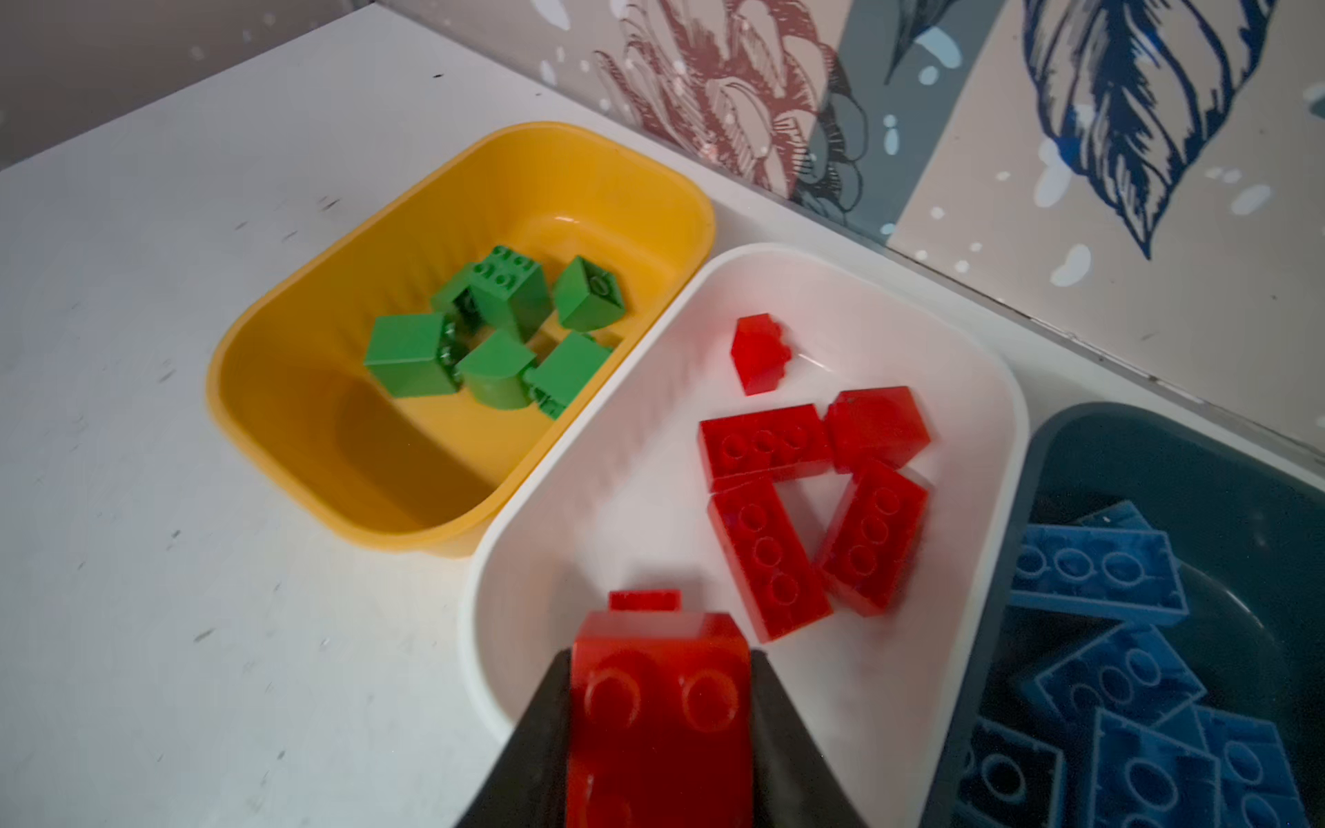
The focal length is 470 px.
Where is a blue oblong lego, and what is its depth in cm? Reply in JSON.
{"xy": [1106, 573], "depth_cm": 19.8}
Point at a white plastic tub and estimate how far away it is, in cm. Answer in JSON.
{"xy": [604, 521], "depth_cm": 24.1}
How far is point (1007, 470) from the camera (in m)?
0.192
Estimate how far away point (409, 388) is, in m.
0.266
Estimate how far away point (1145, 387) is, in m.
0.315
